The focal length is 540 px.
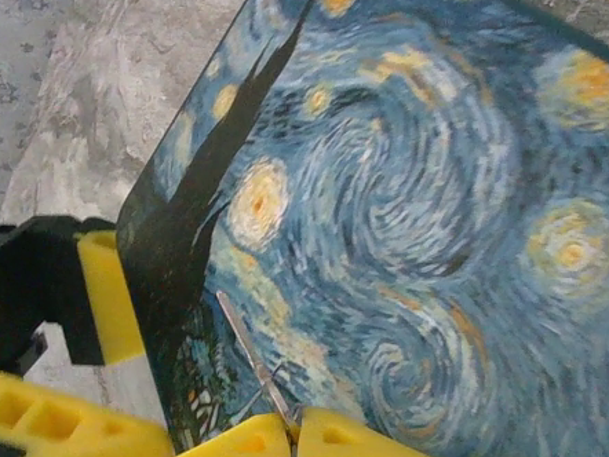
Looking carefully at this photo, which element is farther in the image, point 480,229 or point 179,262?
point 179,262

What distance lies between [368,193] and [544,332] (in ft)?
0.145

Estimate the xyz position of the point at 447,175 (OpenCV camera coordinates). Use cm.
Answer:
(2.6, -1.0, 9.8)

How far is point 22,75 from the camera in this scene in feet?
2.060

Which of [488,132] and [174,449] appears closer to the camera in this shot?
[488,132]

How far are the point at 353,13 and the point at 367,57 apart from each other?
14 mm

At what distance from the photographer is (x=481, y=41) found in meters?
0.099

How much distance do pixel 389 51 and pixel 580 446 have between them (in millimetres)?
82

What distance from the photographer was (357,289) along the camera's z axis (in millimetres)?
107

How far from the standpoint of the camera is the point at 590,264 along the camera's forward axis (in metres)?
0.078

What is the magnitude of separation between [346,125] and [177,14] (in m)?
0.301

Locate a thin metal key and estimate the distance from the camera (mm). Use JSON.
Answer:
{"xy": [255, 357], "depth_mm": 118}

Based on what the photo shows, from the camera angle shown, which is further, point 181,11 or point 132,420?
point 181,11

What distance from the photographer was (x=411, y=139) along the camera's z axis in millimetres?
106

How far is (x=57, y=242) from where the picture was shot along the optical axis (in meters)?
0.203

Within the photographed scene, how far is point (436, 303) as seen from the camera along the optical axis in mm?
94

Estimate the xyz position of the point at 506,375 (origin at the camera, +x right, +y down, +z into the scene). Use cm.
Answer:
(3.1, 2.2, 8.3)

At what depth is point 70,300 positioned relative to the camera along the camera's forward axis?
0.212m
